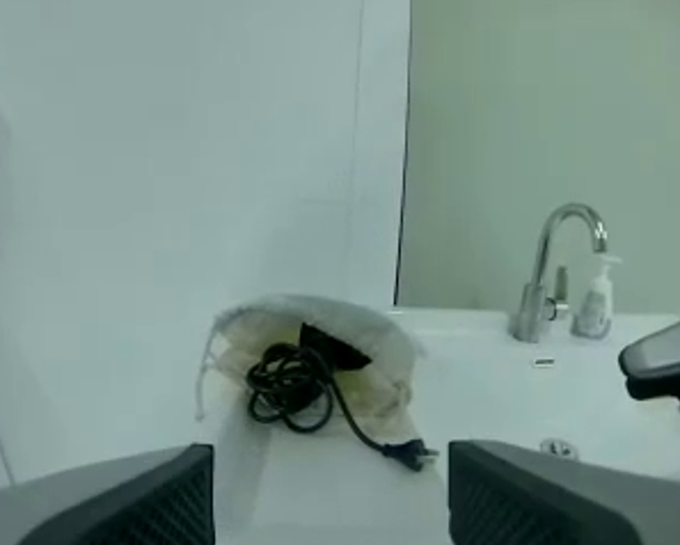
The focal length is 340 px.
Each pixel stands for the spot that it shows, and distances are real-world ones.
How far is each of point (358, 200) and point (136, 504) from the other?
602mm

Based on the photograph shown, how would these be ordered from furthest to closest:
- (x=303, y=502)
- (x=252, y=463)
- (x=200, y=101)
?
1. (x=200, y=101)
2. (x=252, y=463)
3. (x=303, y=502)

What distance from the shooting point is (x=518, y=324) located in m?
0.608

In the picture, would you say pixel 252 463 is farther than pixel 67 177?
No

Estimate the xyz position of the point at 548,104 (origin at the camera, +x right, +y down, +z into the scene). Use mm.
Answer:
(524, -428, 750)

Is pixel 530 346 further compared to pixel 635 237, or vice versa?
pixel 635 237

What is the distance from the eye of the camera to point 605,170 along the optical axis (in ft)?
2.519

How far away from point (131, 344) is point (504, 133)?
97.2 cm

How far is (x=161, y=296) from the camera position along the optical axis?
0.642 m

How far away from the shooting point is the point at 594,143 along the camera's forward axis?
29.91 inches

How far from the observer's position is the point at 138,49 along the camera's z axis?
58.0 cm

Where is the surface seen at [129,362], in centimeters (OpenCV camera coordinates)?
(-45.1, 19.2, 65.9)

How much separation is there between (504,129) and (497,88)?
105mm

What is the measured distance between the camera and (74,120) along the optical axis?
1.953 feet

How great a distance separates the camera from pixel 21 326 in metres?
0.648

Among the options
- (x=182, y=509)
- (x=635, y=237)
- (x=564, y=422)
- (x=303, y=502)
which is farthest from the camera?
(x=635, y=237)

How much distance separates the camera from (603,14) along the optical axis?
2.346ft

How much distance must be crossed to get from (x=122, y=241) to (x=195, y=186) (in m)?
0.193

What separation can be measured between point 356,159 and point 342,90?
133 millimetres

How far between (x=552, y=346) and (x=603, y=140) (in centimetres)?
60.1

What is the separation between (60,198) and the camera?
614mm

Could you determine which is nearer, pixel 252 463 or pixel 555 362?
pixel 252 463

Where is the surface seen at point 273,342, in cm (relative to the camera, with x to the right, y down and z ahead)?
(-7.3, 7.7, 36.9)
